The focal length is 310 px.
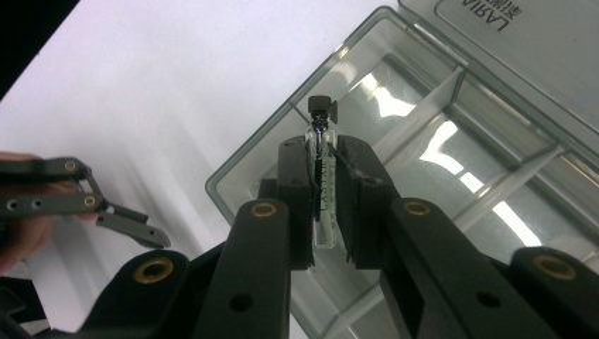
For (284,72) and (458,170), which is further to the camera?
(284,72)

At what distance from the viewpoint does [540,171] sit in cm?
14.8

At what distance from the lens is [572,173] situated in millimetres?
144

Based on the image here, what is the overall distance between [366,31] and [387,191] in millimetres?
102

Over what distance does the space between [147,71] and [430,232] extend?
256 mm

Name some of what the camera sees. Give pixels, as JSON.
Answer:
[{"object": "black cap", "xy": [319, 103]}]

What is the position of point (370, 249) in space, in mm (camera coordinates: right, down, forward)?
(19, 22, 83)

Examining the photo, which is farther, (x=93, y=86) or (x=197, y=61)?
(x=93, y=86)

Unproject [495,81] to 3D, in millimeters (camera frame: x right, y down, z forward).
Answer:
(84, -38, 130)

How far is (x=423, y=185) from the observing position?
16.7 cm

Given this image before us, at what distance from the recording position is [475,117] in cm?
16.2

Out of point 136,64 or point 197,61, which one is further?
point 136,64

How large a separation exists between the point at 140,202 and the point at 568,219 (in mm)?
263

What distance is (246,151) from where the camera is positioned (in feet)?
0.54

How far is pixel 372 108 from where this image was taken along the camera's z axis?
18.2 cm

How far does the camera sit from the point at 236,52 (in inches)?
8.70

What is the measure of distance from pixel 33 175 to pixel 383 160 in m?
0.19

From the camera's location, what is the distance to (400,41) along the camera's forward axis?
0.17 metres
